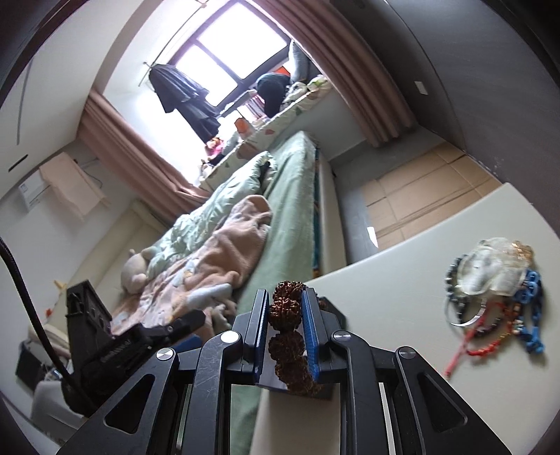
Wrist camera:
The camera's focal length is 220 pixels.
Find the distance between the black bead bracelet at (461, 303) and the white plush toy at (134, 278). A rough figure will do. 1.65 metres
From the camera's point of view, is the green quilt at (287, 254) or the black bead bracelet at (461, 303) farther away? the green quilt
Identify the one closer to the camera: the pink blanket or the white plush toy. the pink blanket
